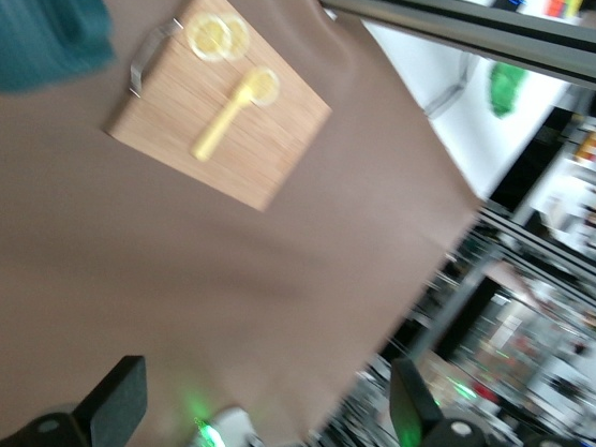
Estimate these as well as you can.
I'd like the distance from the camera to the cup at column 24, row 17. Reply in plain English.
Answer:
Looks like 22.5 centimetres.
I'd like the distance from the camera to the spot at column 31, row 284. Reply in plain English.
Answer:
Looks like 59.8 centimetres.
I'd like the distance from the camera to the spot at column 389, row 268. Reply in plain English.
Answer:
Looks like 136.4 centimetres.
